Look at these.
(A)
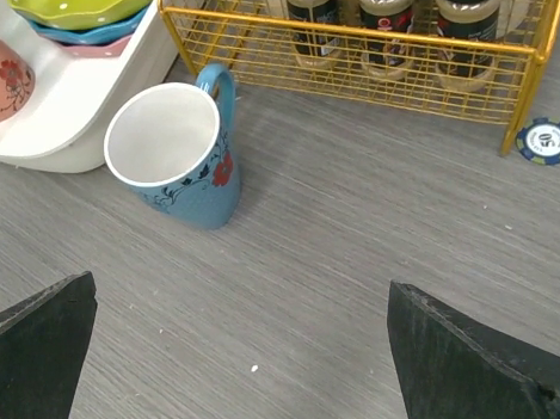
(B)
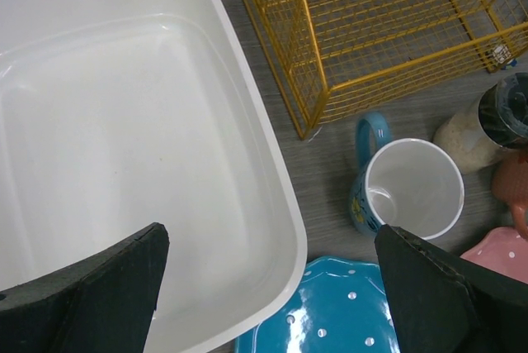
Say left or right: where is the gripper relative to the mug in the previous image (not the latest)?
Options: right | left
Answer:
right
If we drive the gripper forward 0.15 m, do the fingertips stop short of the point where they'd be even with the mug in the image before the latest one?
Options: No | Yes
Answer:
Yes
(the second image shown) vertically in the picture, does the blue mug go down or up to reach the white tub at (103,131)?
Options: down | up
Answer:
up
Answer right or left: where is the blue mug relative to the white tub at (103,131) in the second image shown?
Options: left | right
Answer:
right
